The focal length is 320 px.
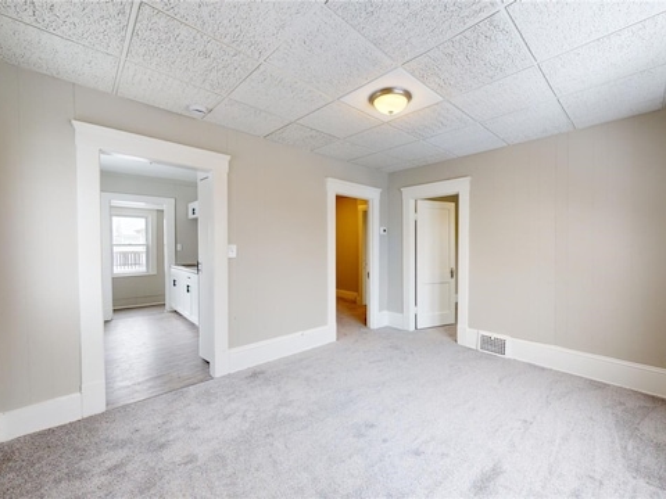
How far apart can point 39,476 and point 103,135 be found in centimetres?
224

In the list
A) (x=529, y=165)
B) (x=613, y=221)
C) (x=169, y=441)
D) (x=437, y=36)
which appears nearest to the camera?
(x=437, y=36)

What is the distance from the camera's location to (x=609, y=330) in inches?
109

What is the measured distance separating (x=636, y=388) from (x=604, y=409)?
2.09ft

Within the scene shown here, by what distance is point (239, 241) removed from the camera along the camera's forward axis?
3402 mm

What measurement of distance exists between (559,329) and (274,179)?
3.48m

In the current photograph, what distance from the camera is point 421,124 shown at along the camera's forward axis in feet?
9.76

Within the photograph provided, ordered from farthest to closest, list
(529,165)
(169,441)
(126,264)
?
(126,264) > (529,165) > (169,441)

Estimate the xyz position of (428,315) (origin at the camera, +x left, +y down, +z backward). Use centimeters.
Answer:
(-151, 102, -479)

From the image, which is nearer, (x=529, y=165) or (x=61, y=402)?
(x=61, y=402)

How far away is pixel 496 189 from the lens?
3633mm

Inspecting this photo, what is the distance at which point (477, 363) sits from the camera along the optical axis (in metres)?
3.32

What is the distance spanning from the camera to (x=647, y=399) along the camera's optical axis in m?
2.42

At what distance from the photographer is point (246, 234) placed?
3452 mm

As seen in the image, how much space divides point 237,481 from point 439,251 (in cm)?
405

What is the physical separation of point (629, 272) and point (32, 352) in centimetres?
481

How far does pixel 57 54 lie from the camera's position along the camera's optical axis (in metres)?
2.13

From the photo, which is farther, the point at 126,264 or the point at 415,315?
the point at 126,264

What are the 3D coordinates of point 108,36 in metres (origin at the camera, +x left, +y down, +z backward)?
(1.26, -1.21, -1.92)

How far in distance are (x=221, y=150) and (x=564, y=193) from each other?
138 inches

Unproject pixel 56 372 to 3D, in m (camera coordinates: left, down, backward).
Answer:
(1.96, 0.88, -2.46)

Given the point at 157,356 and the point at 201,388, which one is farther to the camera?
the point at 157,356

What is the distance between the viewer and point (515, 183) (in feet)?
11.4
